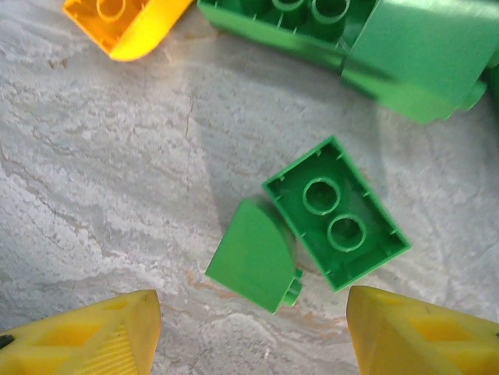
Horizontal move in the image needed to bring the curved green brick at <253, 254> to the upturned green brick at <337, 210>: right.
best vertical move in the frame to get closer to the upturned green brick at <337, 210>: up
